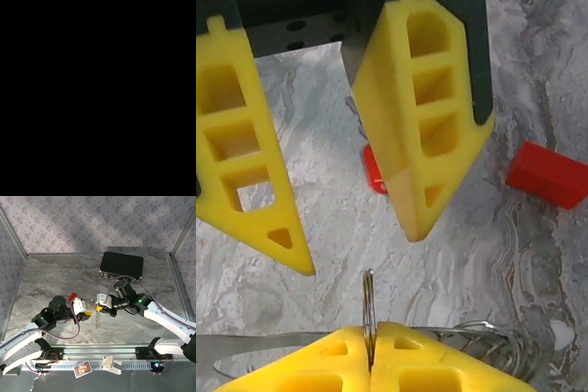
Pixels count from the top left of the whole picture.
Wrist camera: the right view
Please report the distance between the fingertips and the red block at (x=548, y=172).
=> I'd put it at 292 millimeters.
